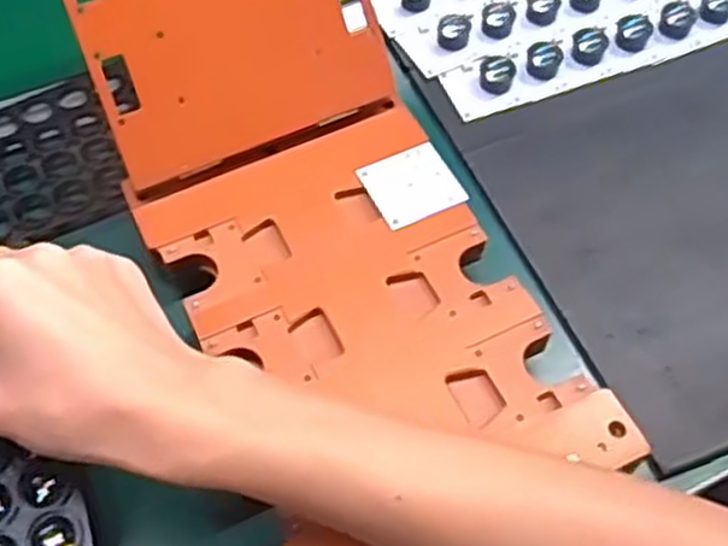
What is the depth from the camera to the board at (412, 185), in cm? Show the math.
Edges: (372, 202), (450, 170)
Real size across the view ~ 4.6 cm
Size in the image = sqrt((450 - 372)**2 + (202 - 170)**2) = 84 px
Focal length ~ 880 px
Depth = focal length * real size / size in the image = 880 * 4.6 / 84 = 48.2 cm
